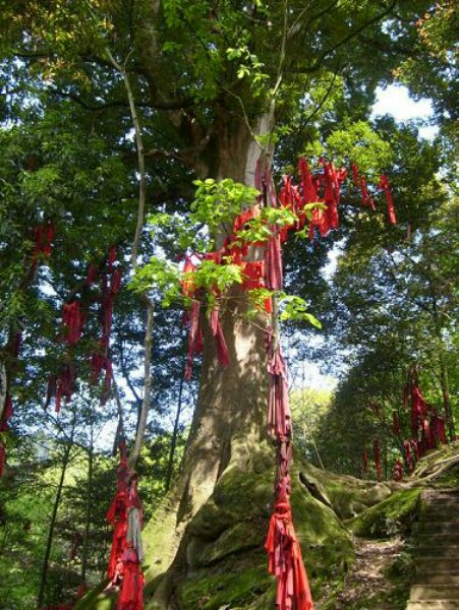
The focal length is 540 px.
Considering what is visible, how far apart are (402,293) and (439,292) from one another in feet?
5.02

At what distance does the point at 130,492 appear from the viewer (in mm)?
4691

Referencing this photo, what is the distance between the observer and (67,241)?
7285 mm

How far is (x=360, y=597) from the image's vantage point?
14.2ft

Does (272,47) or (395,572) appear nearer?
(395,572)

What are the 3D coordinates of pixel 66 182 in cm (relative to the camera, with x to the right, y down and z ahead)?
(-207, -156, 686)

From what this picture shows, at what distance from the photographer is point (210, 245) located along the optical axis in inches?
198

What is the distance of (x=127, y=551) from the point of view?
179 inches

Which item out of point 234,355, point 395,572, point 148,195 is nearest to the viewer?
point 395,572

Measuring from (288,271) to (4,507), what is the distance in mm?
9347

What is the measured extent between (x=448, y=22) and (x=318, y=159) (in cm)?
329

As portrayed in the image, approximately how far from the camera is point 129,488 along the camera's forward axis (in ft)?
15.6

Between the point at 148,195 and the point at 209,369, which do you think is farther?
the point at 148,195

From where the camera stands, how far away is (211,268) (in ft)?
14.2

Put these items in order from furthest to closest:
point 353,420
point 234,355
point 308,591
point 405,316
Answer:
point 353,420, point 405,316, point 234,355, point 308,591

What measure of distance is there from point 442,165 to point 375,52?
271cm

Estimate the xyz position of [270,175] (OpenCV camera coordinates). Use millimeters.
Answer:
(388, -1238, 5137)

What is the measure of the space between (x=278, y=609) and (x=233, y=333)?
393 cm

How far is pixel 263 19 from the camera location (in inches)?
306

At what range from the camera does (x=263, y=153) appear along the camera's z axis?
511 cm

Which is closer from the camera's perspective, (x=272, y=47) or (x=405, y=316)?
(x=272, y=47)

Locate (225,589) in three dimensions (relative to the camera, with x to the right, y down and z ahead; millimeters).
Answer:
(-37, 2568, 4859)

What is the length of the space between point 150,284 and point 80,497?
1328 centimetres
